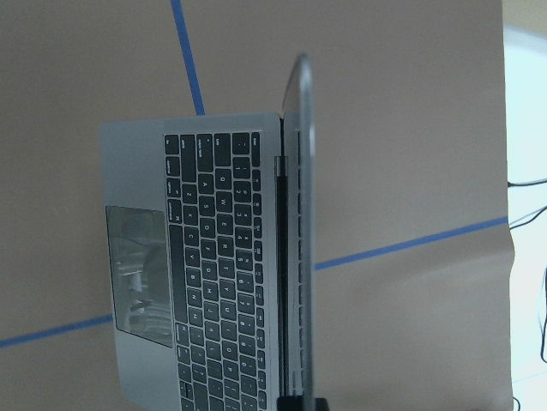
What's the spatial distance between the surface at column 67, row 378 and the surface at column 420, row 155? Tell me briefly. approx 0.535 m
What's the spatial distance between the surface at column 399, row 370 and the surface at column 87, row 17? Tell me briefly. approx 0.610 m
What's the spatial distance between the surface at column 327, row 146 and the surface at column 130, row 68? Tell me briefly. approx 0.243 m
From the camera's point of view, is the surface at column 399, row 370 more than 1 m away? No
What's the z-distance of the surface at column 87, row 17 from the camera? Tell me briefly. Around 0.416 m.
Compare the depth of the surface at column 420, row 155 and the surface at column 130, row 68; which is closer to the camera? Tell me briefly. The closer one is the surface at column 130, row 68.
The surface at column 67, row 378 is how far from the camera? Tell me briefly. Around 0.501 m.
